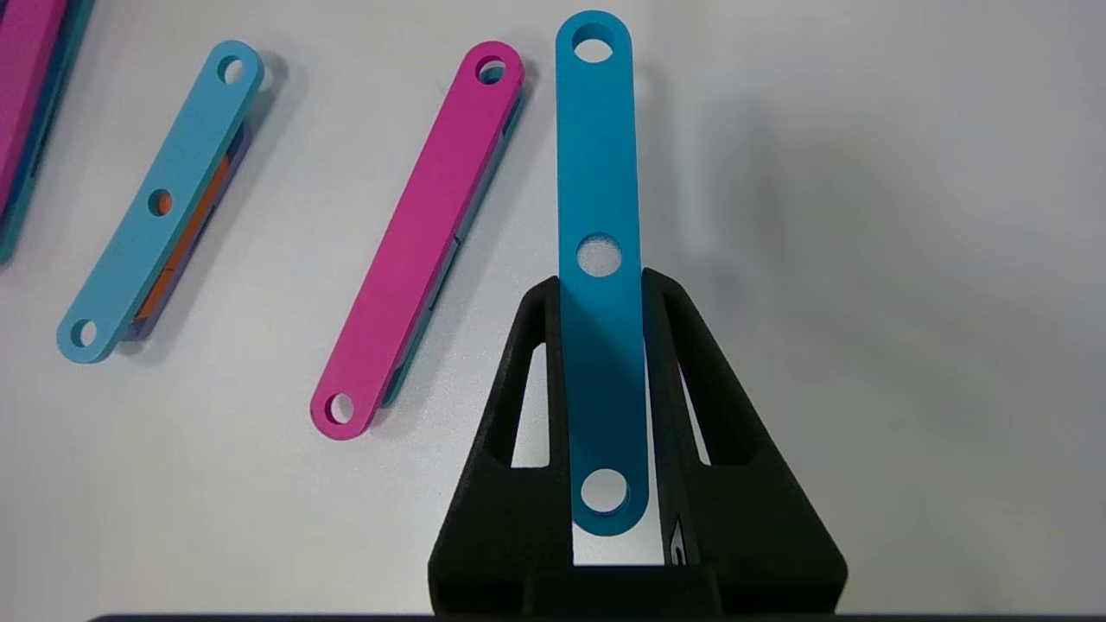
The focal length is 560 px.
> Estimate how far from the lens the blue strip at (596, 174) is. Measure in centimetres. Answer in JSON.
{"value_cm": 13.0}
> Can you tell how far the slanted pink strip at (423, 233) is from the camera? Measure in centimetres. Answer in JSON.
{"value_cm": 16.9}
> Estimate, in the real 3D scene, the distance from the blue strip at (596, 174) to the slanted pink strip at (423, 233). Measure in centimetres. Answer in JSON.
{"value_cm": 6.3}
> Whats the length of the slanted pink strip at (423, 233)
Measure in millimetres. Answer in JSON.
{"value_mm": 129}
